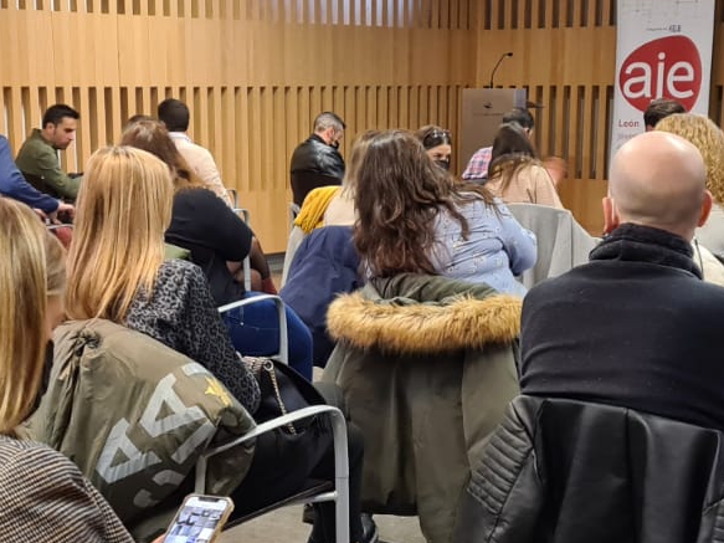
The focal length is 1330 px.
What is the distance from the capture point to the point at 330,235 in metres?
4.23

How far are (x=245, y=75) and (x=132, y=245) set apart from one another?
8.19 meters

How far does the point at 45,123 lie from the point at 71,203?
1.81 ft

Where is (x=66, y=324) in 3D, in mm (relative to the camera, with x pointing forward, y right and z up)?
(2733, -610, -111)

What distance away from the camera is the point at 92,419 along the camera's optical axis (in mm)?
2548

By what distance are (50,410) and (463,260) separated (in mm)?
1527

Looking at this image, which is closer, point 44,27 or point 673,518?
point 673,518

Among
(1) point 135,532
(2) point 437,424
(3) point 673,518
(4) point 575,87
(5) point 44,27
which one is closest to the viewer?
(3) point 673,518

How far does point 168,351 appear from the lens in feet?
8.63

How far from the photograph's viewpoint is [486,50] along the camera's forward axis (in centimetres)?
1299

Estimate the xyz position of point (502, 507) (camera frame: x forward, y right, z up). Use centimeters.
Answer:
(217, 23, -39)

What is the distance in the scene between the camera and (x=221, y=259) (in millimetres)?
4092

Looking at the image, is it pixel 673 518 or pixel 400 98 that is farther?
pixel 400 98

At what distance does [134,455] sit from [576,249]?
10.4 feet

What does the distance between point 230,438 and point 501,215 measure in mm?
1457

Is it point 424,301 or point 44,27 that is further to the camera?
point 44,27

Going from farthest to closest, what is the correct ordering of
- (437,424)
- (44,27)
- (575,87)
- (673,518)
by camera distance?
(575,87)
(44,27)
(437,424)
(673,518)

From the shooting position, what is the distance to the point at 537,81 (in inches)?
498

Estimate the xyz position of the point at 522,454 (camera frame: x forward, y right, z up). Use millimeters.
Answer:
(2160, 260, -298)

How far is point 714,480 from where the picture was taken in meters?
2.01

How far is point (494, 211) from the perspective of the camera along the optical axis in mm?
3908

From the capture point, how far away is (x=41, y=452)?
1.41m

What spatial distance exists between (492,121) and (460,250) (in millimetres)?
8481
